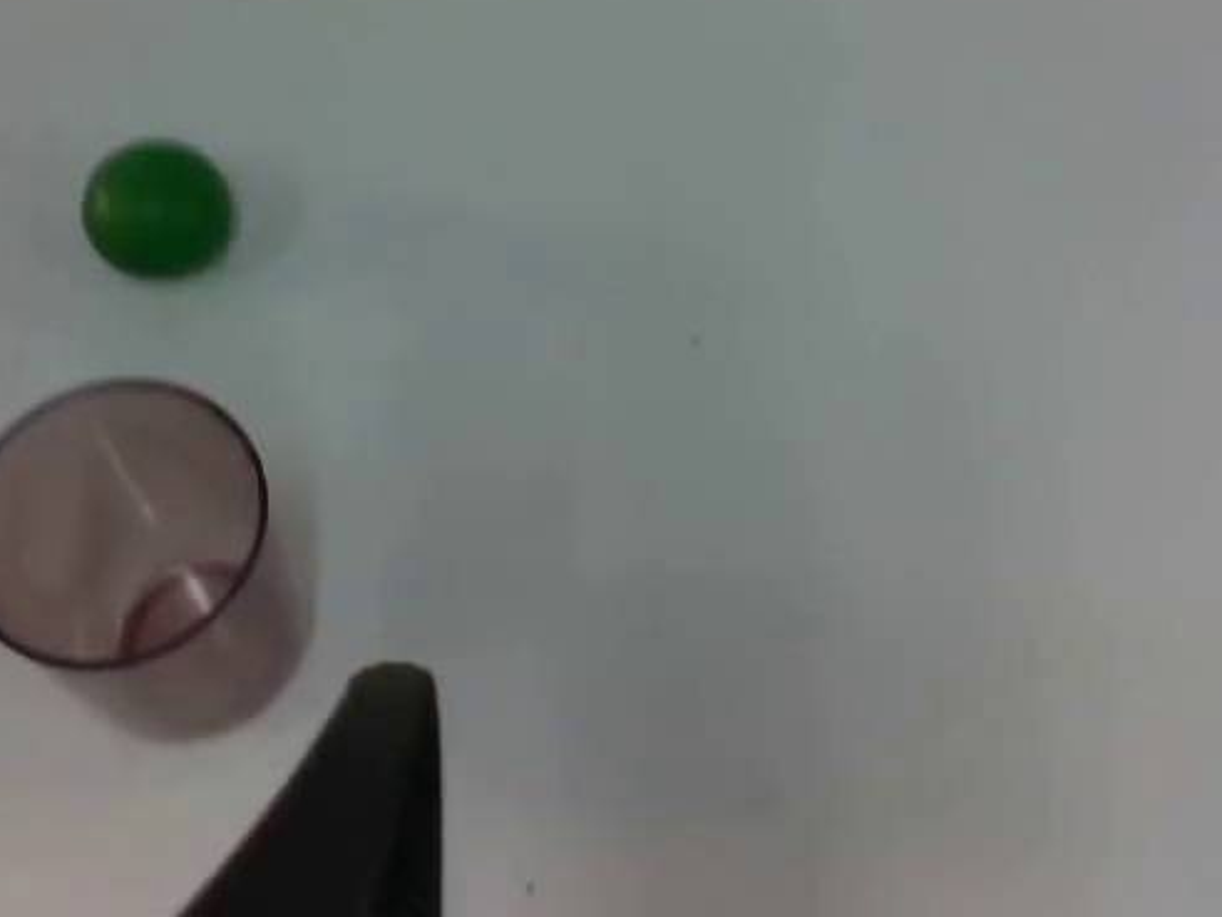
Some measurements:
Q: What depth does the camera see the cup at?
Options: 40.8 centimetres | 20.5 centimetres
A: 40.8 centimetres
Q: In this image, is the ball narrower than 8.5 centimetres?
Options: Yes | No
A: Yes
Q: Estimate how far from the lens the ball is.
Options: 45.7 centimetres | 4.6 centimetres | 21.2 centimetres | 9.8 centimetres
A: 45.7 centimetres
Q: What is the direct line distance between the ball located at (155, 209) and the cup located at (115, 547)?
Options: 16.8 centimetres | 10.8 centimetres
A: 10.8 centimetres
